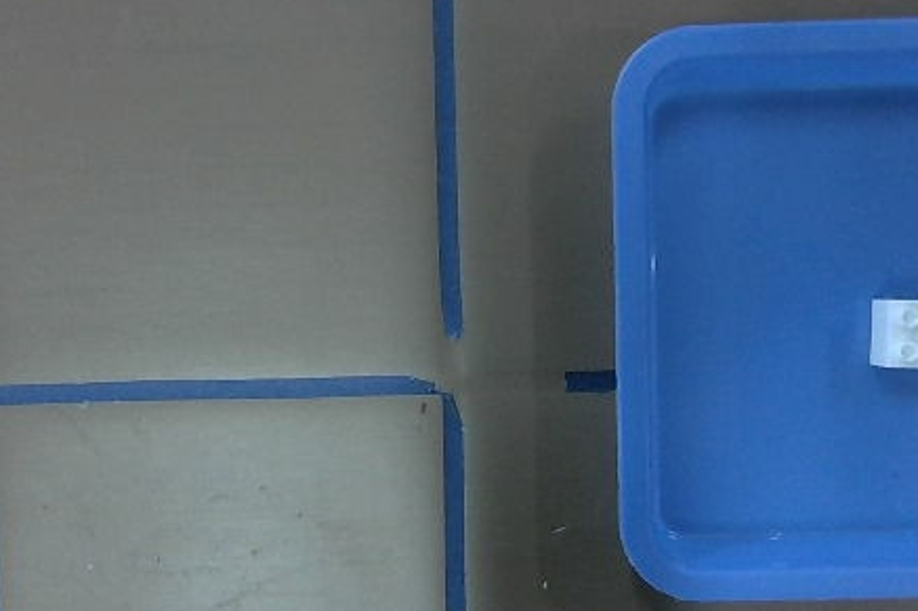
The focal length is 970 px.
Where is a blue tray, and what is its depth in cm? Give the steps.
Location: (809, 169)
Opposite edges: (840, 24), (849, 597)
Span in the image = sqrt((849 - 840)**2 + (597 - 24)**2) = 573 px
Real span ~ 26.2 cm
Depth = focal length * real span / span in the image = 970 * 26.2 / 573 = 44.4 cm
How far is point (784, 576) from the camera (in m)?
0.45
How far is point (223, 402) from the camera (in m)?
0.49
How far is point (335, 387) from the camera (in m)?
0.49
